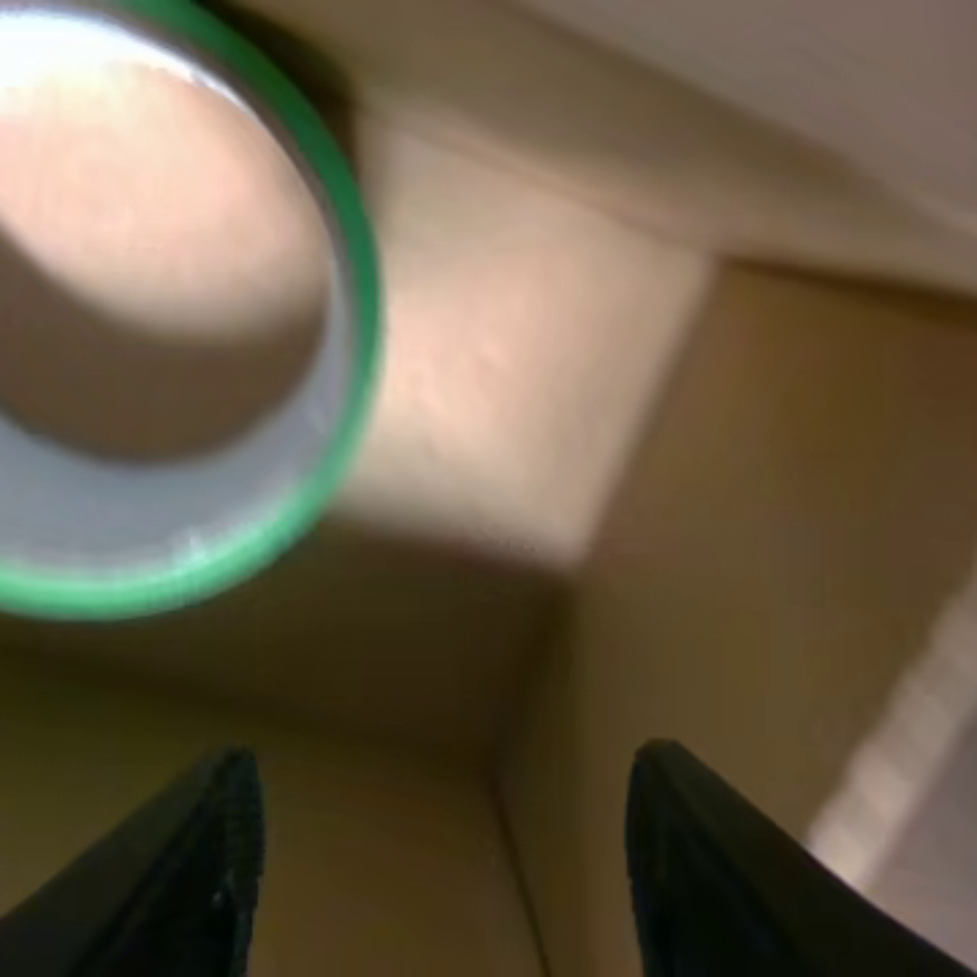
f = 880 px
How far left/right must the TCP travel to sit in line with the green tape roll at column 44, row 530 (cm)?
Left by 6.8 centimeters.

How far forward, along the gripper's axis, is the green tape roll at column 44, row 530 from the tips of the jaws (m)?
Around 0.060 meters.

